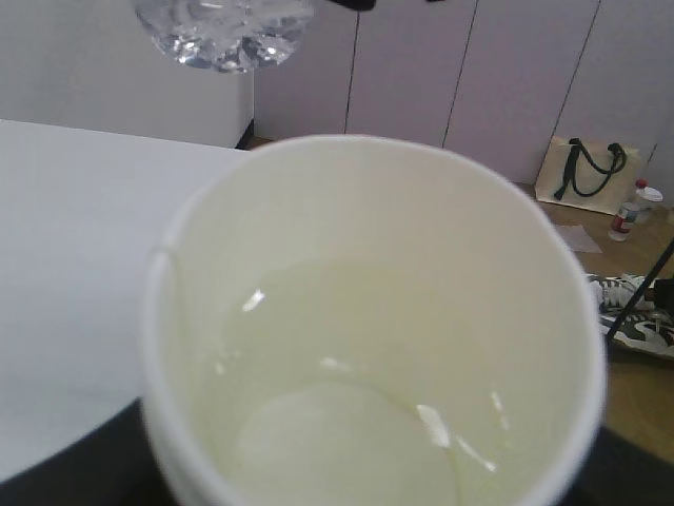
Query: how far away is the point at [535, 93] from the camera in this shot
Report lengths in feet. Round it. Answer in a sentence.
Result: The scene depth at the point at [535, 93] is 7 feet.
Query: Of the point at [358, 96] and the point at [627, 364], which sits deeper in the scene? Answer in a sentence.
Result: Of the two, the point at [358, 96] and the point at [627, 364], the farther is the point at [358, 96].
Query: distance from camera to the point at [35, 334], in feet? Round it. Answer in a sentence.
Result: The camera is separated from the point at [35, 334] by 1 foot.
Query: For this photo, is the point at [246, 88] or the point at [102, 150] closer to the camera? Answer in a sentence.
Result: When the point at [246, 88] and the point at [102, 150] are compared by distance to the camera, the closer is the point at [102, 150].
Query: How far off is the point at [627, 364] from the point at [102, 150], in feet? Round it. Answer in a sentence.
Result: The point at [627, 364] lies at a distance from the point at [102, 150] of about 5 feet.
Query: How far is the point at [246, 88] to the point at [35, 334], in feet? Round it. Answer in a sentence.
Result: Taking depth into account, the point at [246, 88] and the point at [35, 334] are 6 feet apart.
Query: Looking at this photo, what's the depth of the point at [657, 397], in feet? Round it. Answer in a sentence.
Result: Looking through the camera, the point at [657, 397] is about 4 feet away.
Query: From the point at [358, 96], how far is the point at [535, 93], in feet? Round it. Answer in a sentence.
Result: The segment joining the point at [358, 96] and the point at [535, 93] has a length of 2 feet.
